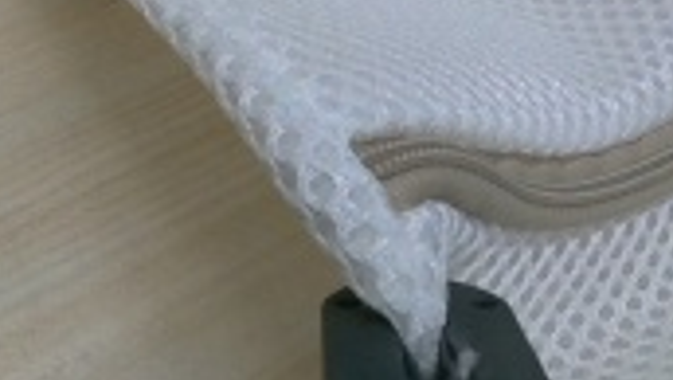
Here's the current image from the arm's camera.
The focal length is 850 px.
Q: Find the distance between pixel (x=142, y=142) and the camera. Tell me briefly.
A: The estimated depth of pixel (x=142, y=142) from the camera is 0.153 metres.
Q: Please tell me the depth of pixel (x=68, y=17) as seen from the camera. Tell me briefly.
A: The depth of pixel (x=68, y=17) is 0.164 metres.
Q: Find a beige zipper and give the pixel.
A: (x=604, y=178)
